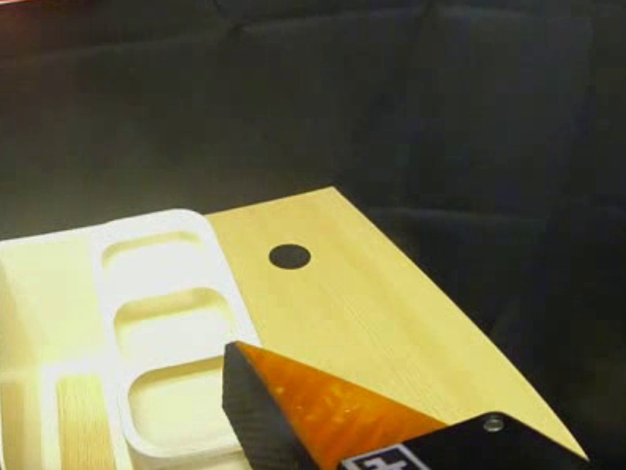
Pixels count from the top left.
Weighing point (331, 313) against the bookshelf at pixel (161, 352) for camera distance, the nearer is the bookshelf at pixel (161, 352).
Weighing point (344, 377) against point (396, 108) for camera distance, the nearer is point (344, 377).
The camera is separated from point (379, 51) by 654 mm.
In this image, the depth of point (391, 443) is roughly 107 mm.
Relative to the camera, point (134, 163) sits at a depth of 602 mm.
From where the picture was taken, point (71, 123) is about 518 mm away.
